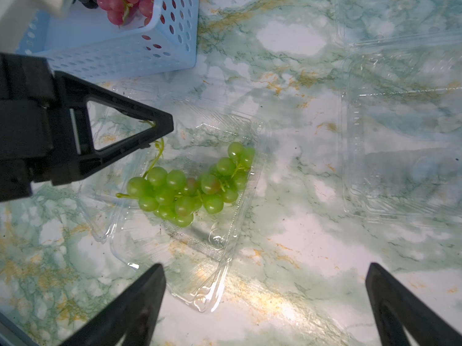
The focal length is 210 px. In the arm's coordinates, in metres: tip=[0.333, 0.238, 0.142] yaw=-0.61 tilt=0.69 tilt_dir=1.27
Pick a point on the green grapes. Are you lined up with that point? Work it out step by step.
Green grapes: pixel (177, 191)
Where the gripper would land if it went straight down: (290, 233)
Gap right in the image ~ -0.106 m
Gap up in the image ~ 0.038 m
Image right, in the arm's axes = (cos(yaw), sin(yaw)) = (cos(-0.61), sin(-0.61)) = (0.820, -0.573)
Image up, in the arm's axes = (-sin(yaw), cos(yaw)) = (0.573, 0.820)
Move = gap right * image right + gap up * image up = -0.106 * (0.820, -0.573) + 0.038 * (0.573, 0.820) = (-0.065, 0.092) m
New position = tip + move = (0.333, 0.238) + (-0.065, 0.092) = (0.268, 0.330) m
Distance to move = sqrt((-0.065)**2 + 0.092**2) = 0.113 m
Lined up (within 0.02 m)? 0.113 >= 0.02, so no
